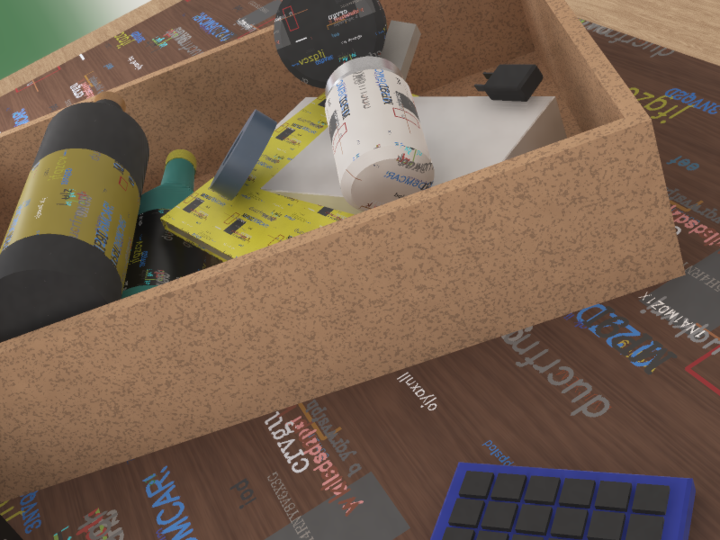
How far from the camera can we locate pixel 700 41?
8.789 ft

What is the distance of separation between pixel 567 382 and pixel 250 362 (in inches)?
8.14

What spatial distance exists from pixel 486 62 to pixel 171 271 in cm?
40.0

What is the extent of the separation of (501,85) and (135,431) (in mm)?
365

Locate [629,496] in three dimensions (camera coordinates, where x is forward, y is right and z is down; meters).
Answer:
(0.490, 0.138, 0.116)

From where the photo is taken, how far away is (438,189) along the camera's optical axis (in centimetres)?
58.3

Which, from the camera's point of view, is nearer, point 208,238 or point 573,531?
point 573,531

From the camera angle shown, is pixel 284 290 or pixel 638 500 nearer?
pixel 638 500

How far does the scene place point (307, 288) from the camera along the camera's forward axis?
0.61 m

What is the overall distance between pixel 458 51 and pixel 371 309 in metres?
0.41

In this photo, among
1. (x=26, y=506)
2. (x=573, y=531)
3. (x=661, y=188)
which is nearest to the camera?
(x=573, y=531)

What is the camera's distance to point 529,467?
530 millimetres

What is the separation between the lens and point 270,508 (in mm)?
597

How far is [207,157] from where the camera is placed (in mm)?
984

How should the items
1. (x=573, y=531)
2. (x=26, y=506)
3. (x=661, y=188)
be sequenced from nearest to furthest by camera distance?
(x=573, y=531)
(x=661, y=188)
(x=26, y=506)

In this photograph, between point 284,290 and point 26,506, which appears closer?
point 284,290

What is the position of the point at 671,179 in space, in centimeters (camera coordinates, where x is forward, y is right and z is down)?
(70.8, 23.0, -6.7)

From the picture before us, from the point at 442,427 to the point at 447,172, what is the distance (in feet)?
0.61

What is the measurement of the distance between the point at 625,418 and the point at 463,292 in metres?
0.13

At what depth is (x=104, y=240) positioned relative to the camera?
0.67 metres

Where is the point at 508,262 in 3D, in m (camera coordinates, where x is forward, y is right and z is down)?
(0.609, 0.094, -0.005)

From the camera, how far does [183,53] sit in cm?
133.1

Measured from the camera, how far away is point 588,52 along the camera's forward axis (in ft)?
2.13
